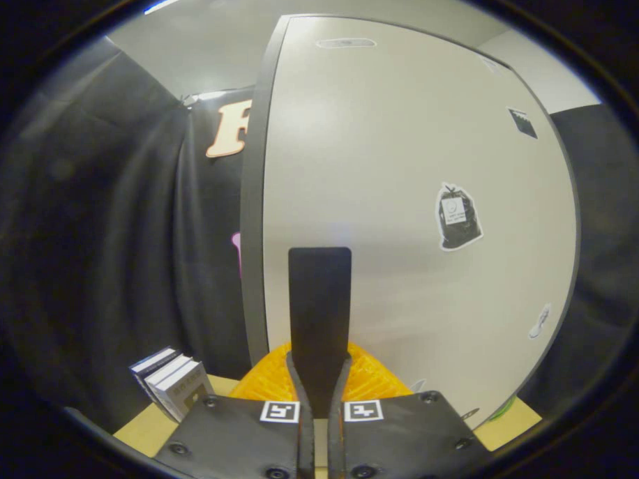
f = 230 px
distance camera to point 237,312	71.4cm.
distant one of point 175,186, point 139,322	Point 175,186.
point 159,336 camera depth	59.3cm.
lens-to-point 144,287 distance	58.6cm.
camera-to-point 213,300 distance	71.6cm.
